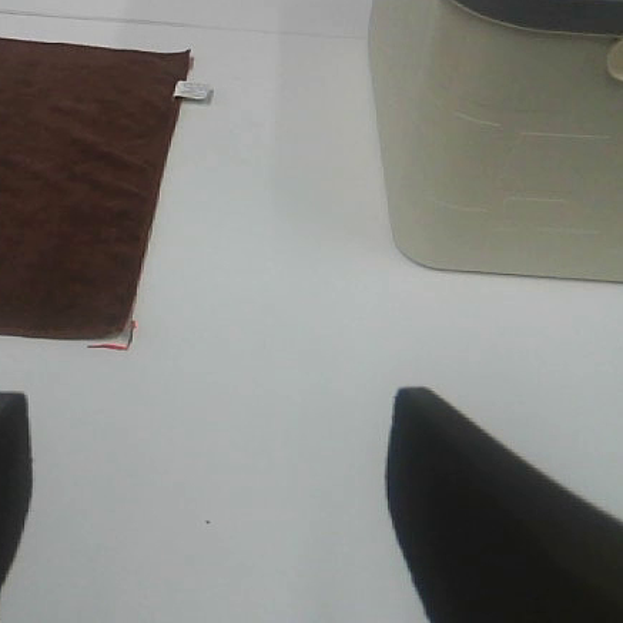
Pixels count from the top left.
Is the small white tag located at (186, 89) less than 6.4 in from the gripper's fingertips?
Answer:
No
